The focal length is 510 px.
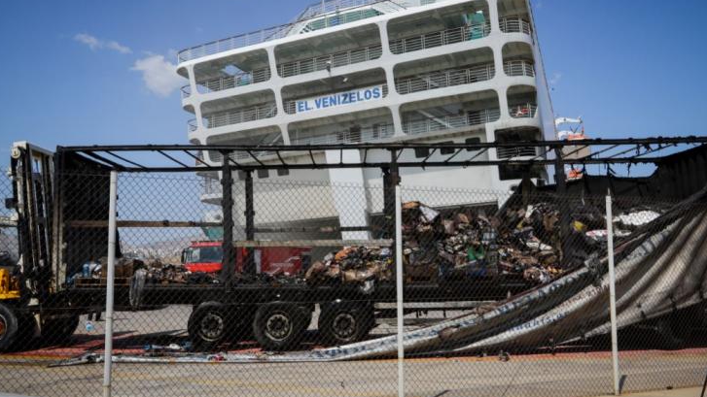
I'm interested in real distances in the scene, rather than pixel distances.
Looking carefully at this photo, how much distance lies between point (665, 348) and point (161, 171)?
9.59m

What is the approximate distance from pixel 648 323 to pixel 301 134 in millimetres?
25636

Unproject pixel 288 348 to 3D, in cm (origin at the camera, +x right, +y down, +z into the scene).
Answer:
(-111, 256, 865)

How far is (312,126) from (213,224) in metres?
21.1

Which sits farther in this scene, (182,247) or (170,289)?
(170,289)

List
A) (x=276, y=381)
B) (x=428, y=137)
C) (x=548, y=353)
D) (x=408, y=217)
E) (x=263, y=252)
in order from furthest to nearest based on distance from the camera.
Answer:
(x=428, y=137) → (x=263, y=252) → (x=408, y=217) → (x=548, y=353) → (x=276, y=381)

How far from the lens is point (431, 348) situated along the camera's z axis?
728cm

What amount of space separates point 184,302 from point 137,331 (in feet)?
14.1

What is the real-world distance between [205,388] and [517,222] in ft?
26.0

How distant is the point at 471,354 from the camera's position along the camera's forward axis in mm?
7579

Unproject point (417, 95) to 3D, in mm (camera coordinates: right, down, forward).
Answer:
(3449, -5540, 27507)

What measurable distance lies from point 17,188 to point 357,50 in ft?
76.5

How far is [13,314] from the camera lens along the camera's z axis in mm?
8771

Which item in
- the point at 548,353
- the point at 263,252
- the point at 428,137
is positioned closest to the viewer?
the point at 548,353

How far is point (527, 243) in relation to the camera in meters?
10.2

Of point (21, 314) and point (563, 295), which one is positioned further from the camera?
point (21, 314)

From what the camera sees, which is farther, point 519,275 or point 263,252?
point 263,252

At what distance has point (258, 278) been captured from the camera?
10.00 meters

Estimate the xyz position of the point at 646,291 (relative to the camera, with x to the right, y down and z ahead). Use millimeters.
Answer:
(4327, 1380, 7563)

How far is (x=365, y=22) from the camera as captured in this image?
2821 centimetres

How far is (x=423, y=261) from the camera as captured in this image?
9.03 m

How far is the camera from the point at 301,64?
102 feet

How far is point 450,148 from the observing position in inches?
370
